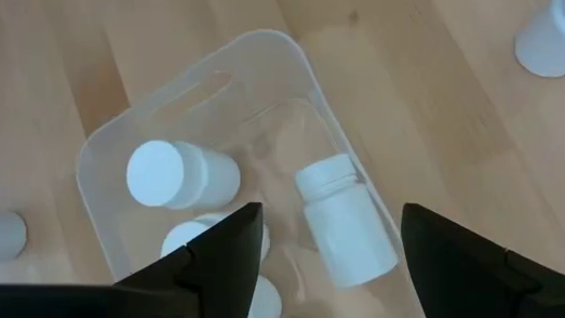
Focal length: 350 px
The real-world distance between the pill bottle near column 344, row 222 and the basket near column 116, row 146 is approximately 0.132 meters.
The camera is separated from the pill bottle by 0.194 meters.
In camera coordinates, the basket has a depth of 0.190 meters.
